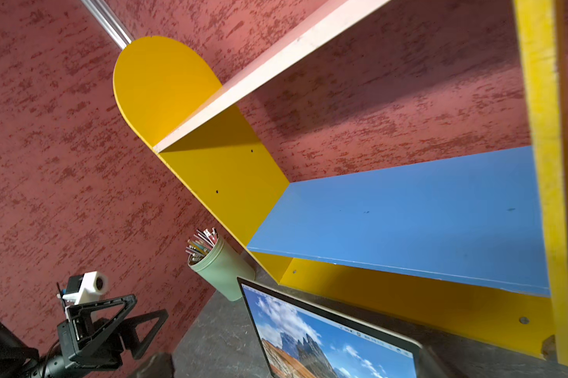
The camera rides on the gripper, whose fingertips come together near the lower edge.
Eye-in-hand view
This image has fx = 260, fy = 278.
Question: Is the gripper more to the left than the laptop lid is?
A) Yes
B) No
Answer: A

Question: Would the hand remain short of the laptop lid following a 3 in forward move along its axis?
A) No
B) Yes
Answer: B

